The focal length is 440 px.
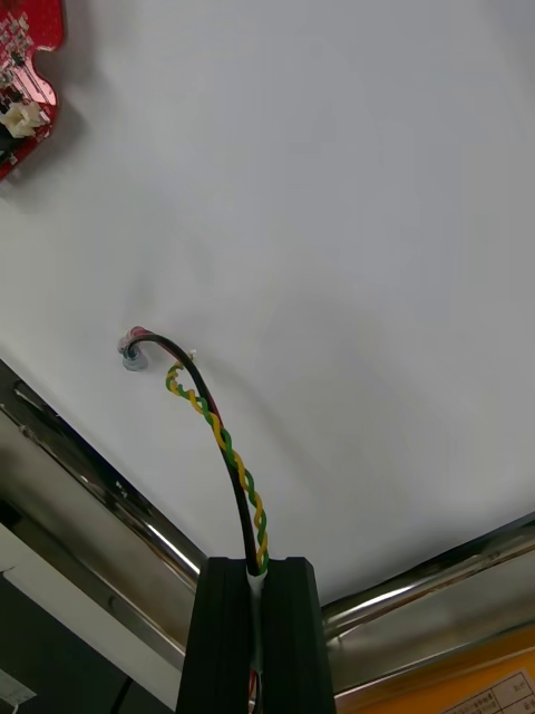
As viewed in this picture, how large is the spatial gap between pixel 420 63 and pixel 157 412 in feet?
0.445

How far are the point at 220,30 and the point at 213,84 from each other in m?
0.012

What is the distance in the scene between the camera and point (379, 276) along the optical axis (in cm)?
13.5

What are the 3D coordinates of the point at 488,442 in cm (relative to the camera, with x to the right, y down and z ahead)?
(8.1, 3.0, 15.3)

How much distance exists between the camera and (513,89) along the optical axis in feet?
0.369

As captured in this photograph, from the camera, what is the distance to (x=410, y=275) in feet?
0.439

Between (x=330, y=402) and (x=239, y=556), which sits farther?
(x=239, y=556)

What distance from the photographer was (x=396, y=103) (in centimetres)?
11.7

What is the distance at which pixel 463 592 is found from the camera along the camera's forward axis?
166mm

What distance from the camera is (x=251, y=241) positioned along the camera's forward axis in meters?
0.135

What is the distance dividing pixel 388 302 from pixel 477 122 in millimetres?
54

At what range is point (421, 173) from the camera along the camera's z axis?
0.122 meters

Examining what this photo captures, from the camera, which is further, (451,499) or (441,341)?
(451,499)

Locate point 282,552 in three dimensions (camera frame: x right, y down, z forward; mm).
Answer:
(10, 83, 186)

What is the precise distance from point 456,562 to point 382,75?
0.562ft

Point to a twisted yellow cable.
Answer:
(227,457)

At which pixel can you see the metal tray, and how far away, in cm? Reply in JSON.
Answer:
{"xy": [122, 503], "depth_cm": 17.8}

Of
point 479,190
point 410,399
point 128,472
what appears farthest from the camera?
point 128,472

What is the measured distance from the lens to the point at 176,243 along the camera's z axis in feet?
0.455
